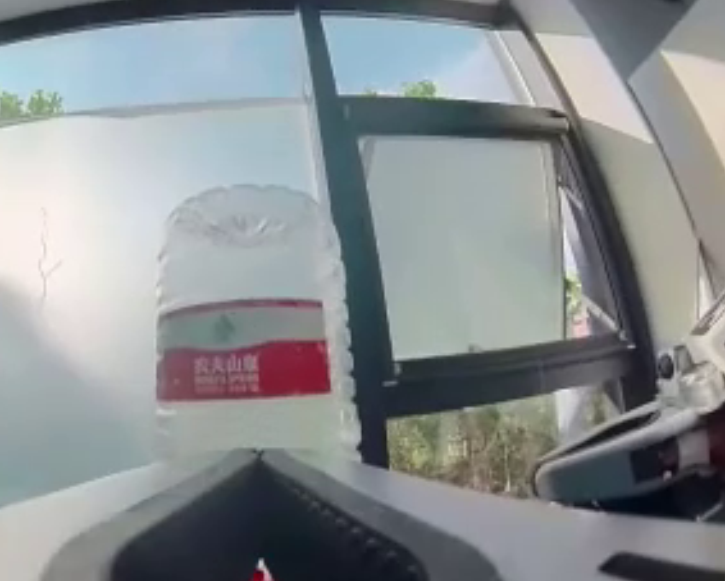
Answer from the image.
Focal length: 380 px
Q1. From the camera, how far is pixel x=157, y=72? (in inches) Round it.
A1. 42 in from the camera.

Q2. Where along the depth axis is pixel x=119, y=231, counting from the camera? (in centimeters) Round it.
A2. Somewhere near 90 cm.

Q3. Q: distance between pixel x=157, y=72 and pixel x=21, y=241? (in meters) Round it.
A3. My estimate is 0.73 m.

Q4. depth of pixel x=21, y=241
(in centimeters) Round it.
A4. Depth: 81 cm.

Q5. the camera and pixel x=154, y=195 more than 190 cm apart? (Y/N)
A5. N

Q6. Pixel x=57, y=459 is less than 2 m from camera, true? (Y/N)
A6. Y

